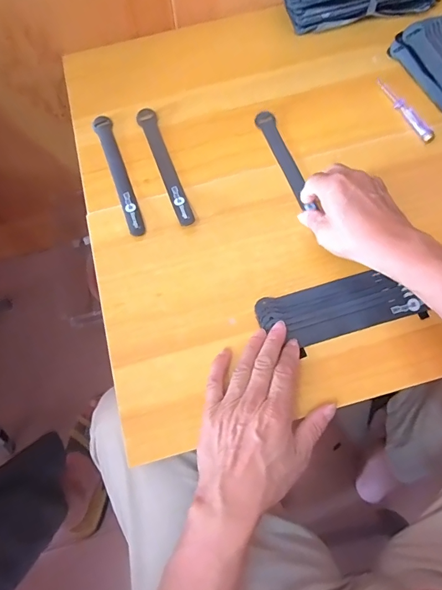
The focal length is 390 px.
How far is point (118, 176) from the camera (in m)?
0.499
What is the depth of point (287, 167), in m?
0.489
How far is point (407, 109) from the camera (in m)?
0.505
